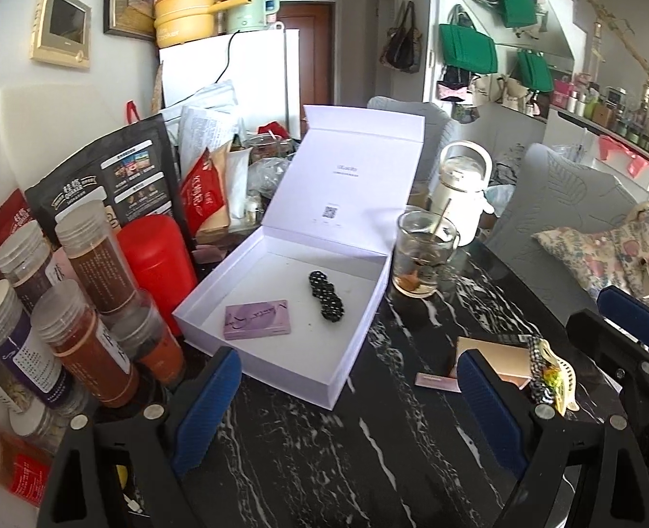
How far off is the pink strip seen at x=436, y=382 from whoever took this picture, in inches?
12.2in.
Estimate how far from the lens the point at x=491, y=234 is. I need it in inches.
26.8in.
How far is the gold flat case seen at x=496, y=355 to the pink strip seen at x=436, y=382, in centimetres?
8.1cm.
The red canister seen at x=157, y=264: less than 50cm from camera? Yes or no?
Yes.
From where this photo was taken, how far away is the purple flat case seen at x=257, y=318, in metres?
0.383m.
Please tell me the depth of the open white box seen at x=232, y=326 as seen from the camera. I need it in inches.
14.7in.
